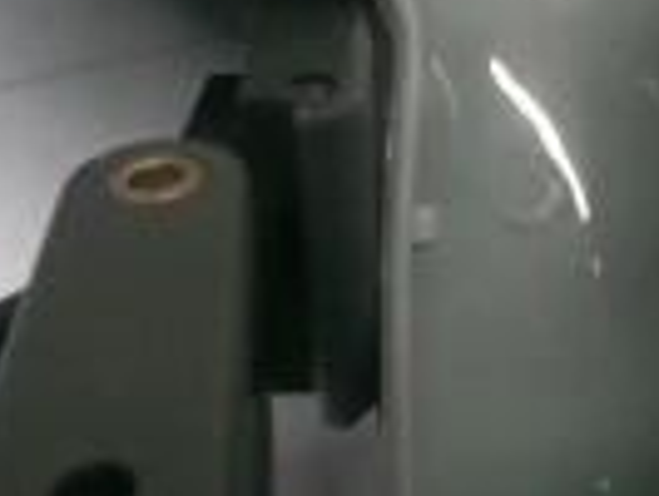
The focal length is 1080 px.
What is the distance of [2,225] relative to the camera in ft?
0.374

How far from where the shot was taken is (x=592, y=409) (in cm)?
8.1

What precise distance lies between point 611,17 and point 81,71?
2.26 inches

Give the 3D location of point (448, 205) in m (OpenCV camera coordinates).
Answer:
(0.010, -0.003, 0.087)

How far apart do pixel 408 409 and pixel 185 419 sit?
2.7 centimetres

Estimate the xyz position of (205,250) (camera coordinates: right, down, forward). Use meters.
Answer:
(-0.007, 0.000, 0.068)

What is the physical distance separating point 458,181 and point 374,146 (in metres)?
0.010

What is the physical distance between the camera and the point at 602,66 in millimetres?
89

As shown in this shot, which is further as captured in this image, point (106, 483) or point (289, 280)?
point (289, 280)

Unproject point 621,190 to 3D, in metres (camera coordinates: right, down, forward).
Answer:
(0.024, -0.005, 0.086)

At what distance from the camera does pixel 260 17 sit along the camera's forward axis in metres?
0.089

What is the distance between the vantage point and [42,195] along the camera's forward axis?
0.376 ft

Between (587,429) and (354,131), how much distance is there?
0.093 ft

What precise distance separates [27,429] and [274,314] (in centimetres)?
2.6

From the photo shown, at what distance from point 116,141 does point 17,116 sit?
0.41 inches

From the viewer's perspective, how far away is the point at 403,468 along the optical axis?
3.14 inches

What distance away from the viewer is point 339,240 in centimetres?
7.8

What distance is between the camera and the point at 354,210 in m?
0.078

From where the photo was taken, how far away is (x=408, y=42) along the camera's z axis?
0.279 feet
